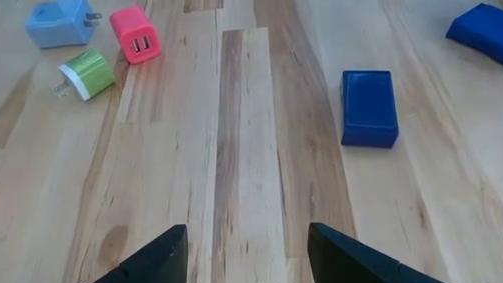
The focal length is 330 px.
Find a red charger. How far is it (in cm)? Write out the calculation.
Location: (133, 29)
Endpoints: (119, 41), (153, 26)
Size in pixels = √((153 - 119)² + (41 - 26)²) = 37 px
Actual size ≈ 3.3 cm
Depth = focal length · actual size / size in pixels = 330 · 3.3 / 37 = 29.4 cm
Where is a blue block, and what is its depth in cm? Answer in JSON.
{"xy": [491, 30], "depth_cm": 25.1}
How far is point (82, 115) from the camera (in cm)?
28.0
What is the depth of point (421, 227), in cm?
19.1
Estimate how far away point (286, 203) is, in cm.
21.1
